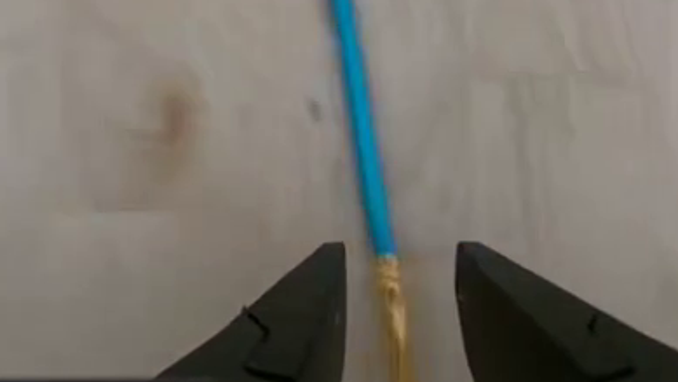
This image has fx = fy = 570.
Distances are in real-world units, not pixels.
As the crow flies, point (628, 334) to point (436, 332) is 64 millimetres.
In camera coordinates, point (628, 334) has a depth of 68 millimetres.
The picture puts point (436, 332) at a depth of 129 millimetres.
The picture puts point (274, 161) at a depth of 129 millimetres.
The z-distance from the camera to point (316, 299) is 79 millimetres.
Point (509, 353) lies at roughly 80 millimetres from the camera.
